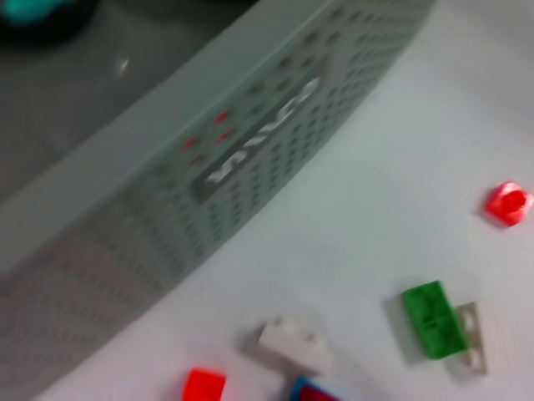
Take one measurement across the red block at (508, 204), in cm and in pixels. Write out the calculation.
Actual span ≈ 1.8 cm
Edge pixels: (498, 220), (520, 188)
Apparent span = √((520 - 498)² + (220 - 188)²) = 39 px
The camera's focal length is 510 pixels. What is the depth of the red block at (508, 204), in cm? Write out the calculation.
Depth = focal length × actual span / apparent span = 510 × 1.8 / 39 = 23.5 cm
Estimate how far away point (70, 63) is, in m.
0.266
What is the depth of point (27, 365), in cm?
15.5
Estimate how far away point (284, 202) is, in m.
0.250
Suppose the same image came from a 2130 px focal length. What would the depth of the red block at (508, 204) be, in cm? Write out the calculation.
Depth = focal length × actual span / apparent span = 2130 × 1.8 / 39 = 98.3 cm
